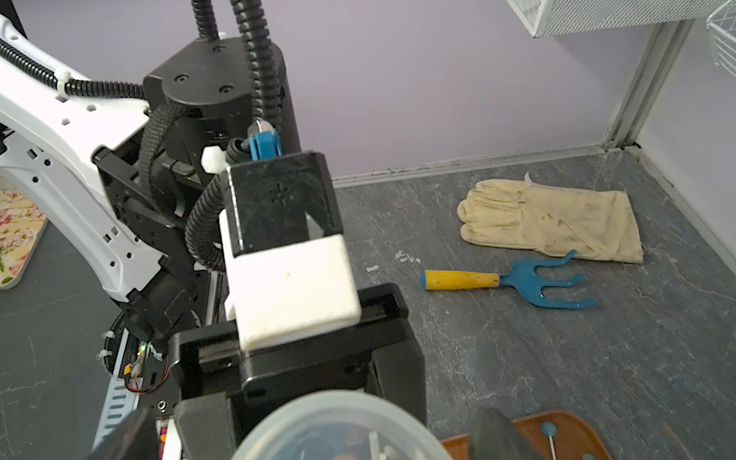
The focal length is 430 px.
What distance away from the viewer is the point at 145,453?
0.090 m

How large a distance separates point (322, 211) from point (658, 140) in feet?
2.769

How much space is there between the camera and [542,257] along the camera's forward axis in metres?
0.675

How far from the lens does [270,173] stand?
4.93 inches

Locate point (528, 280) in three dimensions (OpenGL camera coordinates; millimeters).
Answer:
(215, -61, -642)

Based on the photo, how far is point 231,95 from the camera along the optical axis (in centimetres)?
18.5

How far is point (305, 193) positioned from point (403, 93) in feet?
2.023

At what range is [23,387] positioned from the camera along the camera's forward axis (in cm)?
53.9

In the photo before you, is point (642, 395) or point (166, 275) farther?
point (642, 395)

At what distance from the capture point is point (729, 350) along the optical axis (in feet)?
1.953

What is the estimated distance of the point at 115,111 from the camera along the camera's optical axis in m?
0.281

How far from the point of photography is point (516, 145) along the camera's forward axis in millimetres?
822

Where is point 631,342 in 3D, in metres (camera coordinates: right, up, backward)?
(0.318, -0.126, -0.598)

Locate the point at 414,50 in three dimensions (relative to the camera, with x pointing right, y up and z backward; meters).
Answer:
(0.067, 0.257, -0.656)

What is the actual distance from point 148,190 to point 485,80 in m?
0.608

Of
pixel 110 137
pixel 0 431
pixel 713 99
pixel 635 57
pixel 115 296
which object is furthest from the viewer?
pixel 635 57

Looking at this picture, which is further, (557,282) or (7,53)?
(557,282)

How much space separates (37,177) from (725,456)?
2.420ft

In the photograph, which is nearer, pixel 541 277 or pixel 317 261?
pixel 317 261

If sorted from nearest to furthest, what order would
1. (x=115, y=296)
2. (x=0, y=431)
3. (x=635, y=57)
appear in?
(x=115, y=296) < (x=0, y=431) < (x=635, y=57)

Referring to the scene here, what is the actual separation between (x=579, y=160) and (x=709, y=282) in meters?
0.247

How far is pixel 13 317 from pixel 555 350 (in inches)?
30.00

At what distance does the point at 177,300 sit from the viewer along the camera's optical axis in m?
0.492
